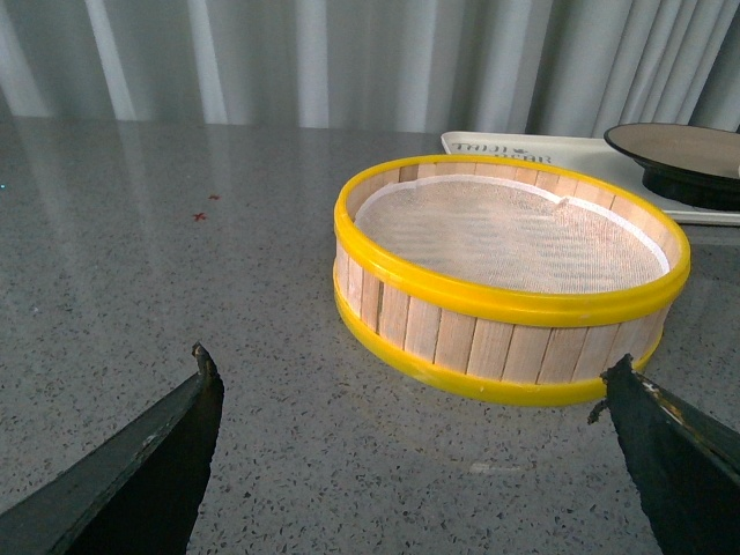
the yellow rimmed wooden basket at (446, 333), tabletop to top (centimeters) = 7
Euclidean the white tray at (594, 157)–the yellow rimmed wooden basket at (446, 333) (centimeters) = 55
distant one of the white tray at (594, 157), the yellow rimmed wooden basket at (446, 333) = white tray
